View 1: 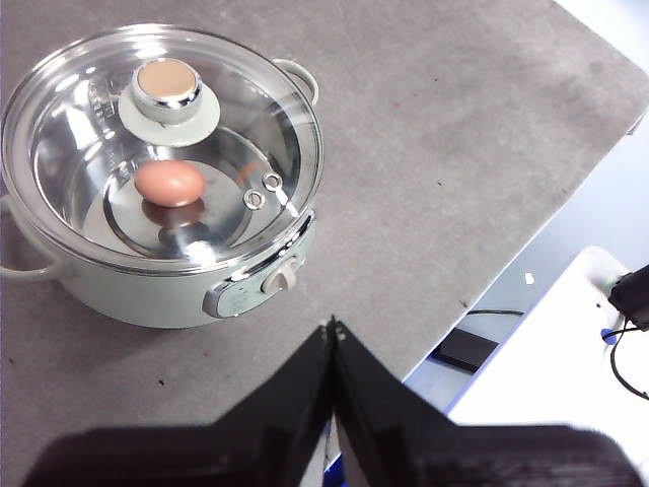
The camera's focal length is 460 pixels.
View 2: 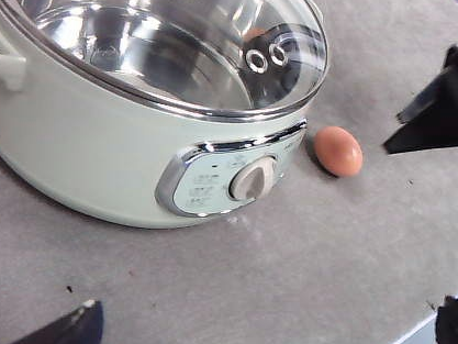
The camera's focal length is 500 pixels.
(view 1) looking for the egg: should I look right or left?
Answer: Left
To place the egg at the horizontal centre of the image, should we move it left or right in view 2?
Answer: Left
